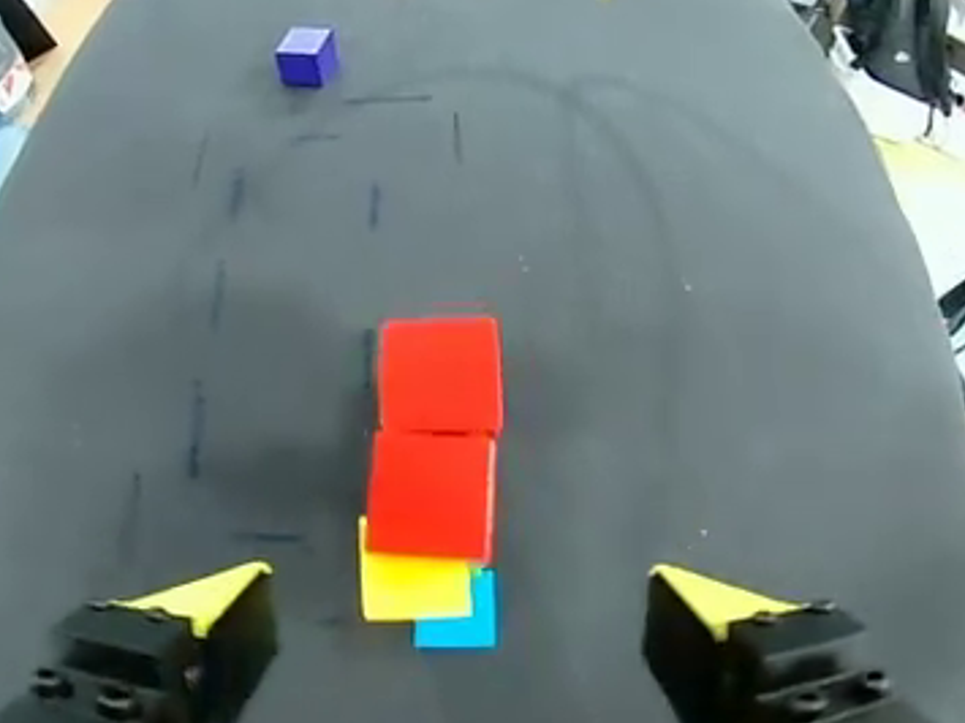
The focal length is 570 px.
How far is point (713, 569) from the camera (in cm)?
23.8
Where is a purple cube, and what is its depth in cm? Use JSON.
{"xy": [308, 50], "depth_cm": 31.9}
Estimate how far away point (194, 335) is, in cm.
27.7
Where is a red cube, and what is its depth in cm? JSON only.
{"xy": [441, 365], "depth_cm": 14.5}
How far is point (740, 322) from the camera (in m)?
0.287
